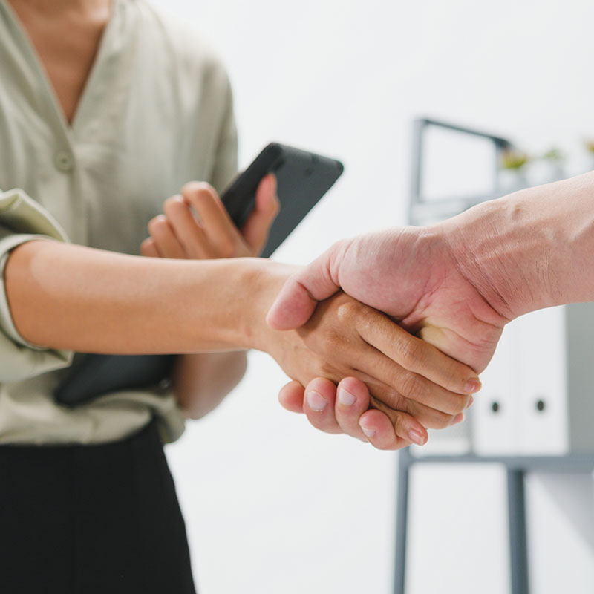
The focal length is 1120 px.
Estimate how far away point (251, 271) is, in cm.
100.1
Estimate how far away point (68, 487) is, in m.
0.970
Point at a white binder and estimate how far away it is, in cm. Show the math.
Location: (543, 383)
Endpoints: (542, 454), (543, 310)
Span in pixels = sqrt((543 - 542)^2 + (454 - 310)^2) = 144 px
Physical span: about 23.0 cm
Depth = focal length * physical span / span in pixels = 1120 * 23.0 / 144 = 178.9 cm
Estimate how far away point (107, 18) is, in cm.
114.6
